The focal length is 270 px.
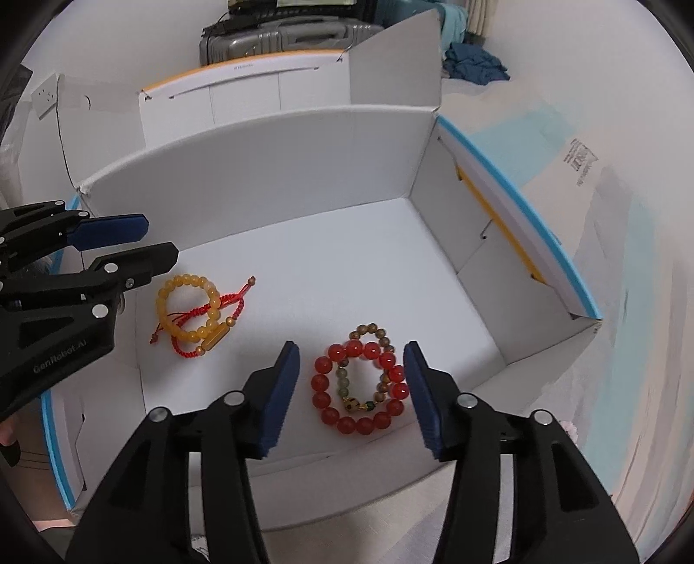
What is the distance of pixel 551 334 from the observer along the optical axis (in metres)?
0.162

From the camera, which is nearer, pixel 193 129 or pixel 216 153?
pixel 216 153

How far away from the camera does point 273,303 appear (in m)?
0.223

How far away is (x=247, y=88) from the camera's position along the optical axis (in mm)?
301

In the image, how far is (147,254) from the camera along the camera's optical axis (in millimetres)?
108

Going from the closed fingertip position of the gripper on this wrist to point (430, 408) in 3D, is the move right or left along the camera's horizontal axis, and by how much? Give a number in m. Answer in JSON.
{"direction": "right", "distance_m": 0.022}

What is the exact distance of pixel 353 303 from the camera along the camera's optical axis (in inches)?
9.17

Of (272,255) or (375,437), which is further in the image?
(272,255)

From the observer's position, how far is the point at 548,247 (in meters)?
0.150

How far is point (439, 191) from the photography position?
9.78 inches

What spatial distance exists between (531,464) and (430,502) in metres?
0.177

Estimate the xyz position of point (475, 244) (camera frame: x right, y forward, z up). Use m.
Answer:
(0.110, 0.224, 0.034)

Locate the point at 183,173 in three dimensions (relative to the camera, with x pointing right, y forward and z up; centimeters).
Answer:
(-13.7, 17.0, 8.8)

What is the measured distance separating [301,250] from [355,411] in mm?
153

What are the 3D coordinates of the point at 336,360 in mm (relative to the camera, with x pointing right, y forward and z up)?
(-13, 196, -59)

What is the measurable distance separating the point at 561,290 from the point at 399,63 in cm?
28.7

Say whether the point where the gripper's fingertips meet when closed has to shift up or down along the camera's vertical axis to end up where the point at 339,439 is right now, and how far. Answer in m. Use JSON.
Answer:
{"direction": "down", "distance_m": 0.082}

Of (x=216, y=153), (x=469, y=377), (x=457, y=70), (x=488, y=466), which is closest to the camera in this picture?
(x=488, y=466)

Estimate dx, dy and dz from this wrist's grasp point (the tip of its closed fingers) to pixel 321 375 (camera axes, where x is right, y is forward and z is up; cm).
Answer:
(-2.6, 6.2, -3.4)

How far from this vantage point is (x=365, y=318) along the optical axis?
0.227m

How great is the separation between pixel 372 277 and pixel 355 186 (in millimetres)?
97

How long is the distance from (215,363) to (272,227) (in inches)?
5.74

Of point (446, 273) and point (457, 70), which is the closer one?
point (446, 273)

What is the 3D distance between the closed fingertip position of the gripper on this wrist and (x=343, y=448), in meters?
0.099

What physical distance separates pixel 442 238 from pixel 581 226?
382 millimetres

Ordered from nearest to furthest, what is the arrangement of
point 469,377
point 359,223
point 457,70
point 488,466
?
point 488,466 → point 469,377 → point 359,223 → point 457,70

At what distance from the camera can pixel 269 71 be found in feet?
0.977
